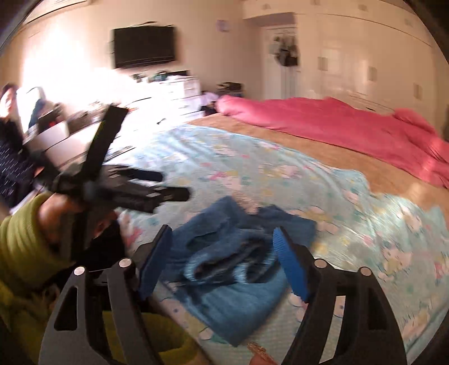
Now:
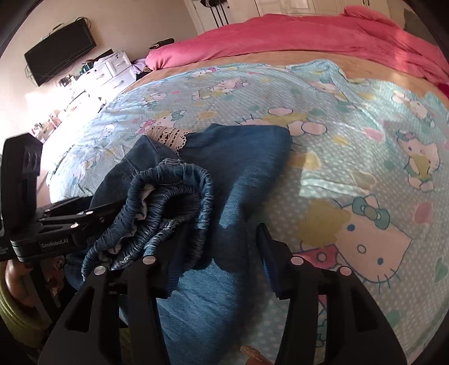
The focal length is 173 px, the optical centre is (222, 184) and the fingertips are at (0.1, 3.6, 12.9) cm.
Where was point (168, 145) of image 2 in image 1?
[242, 208]
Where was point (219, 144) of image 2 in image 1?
[277, 221]
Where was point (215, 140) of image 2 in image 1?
[275, 218]
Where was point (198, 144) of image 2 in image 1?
[263, 216]
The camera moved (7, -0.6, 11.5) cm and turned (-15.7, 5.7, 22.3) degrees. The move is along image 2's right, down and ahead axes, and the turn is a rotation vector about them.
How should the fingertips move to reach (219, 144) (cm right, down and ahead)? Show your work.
In image 1: (277, 221)
Lens distortion: too large to triangulate
Depth by eye: about 17.6 cm
Right of the camera: about -0.4 cm
Down from the camera: about -4.2 cm
From the fingertips = (right, down, depth) - fingertips = (-0.4, -4.2, 17.6) - (0.1, 3.6, 12.9) = (-0.5, -7.8, 4.7) cm
Between the fingers? no
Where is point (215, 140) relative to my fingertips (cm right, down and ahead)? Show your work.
In image 1: (275, 218)
Lens distortion: too large to triangulate
Depth by eye: about 18.1 cm
Right of the camera: about -0.8 cm
Down from the camera: about -4.8 cm
From the fingertips = (right, down, depth) - fingertips = (-0.8, -4.8, 18.1) - (0.1, 3.6, 12.9) = (-0.9, -8.4, 5.2) cm
Between the fingers? no
